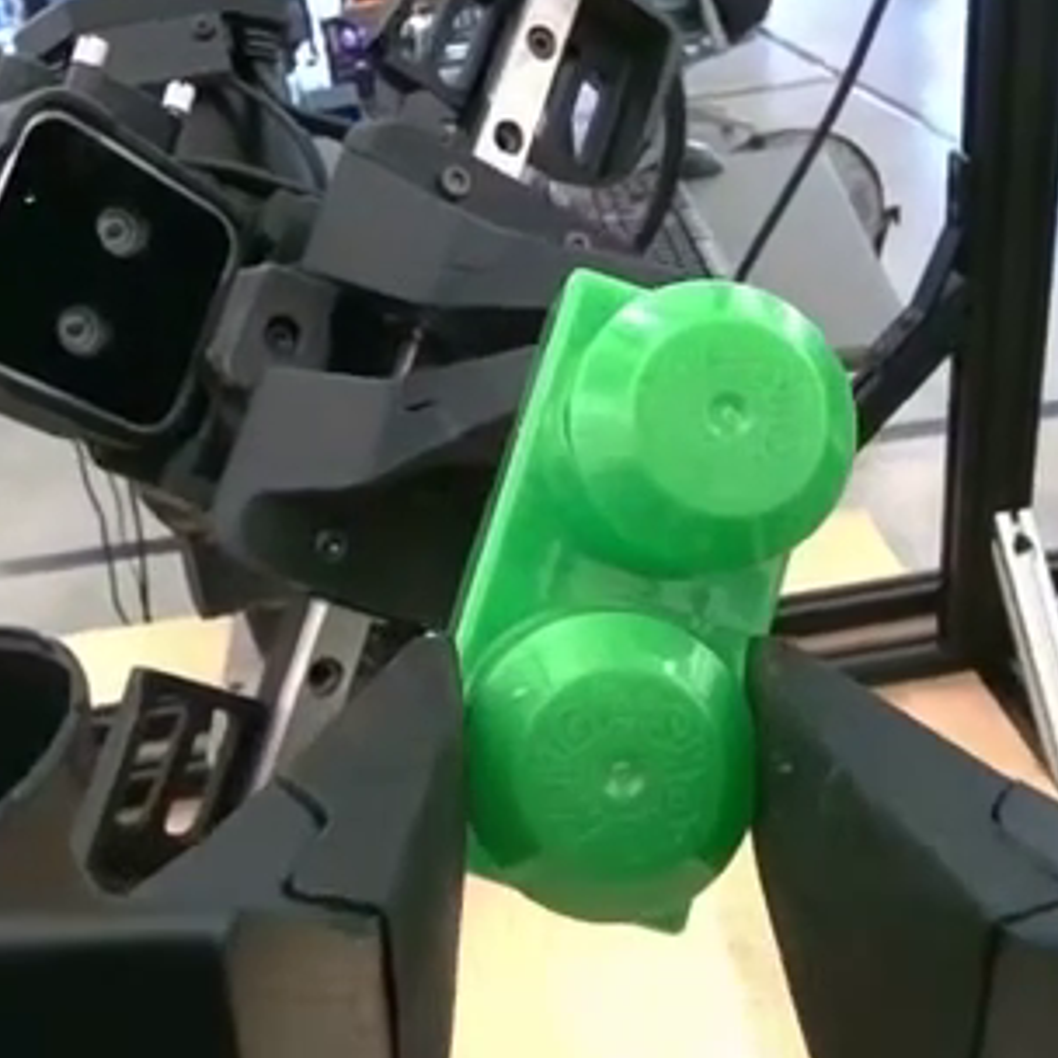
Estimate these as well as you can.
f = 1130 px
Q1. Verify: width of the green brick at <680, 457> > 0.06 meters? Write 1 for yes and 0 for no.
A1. 0

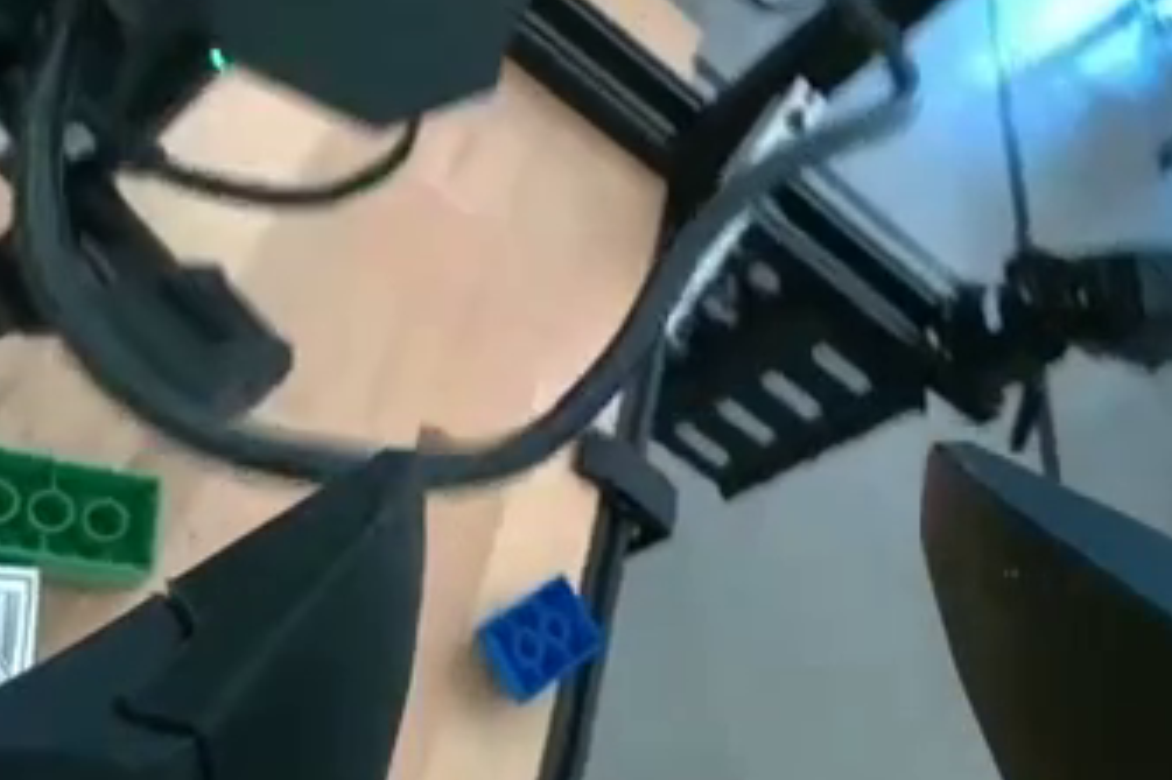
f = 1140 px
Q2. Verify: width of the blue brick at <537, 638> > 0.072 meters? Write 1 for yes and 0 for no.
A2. 0

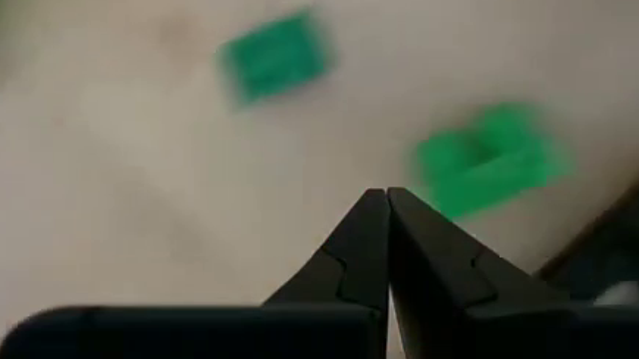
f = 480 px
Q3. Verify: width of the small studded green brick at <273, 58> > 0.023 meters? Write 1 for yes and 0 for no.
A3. 1

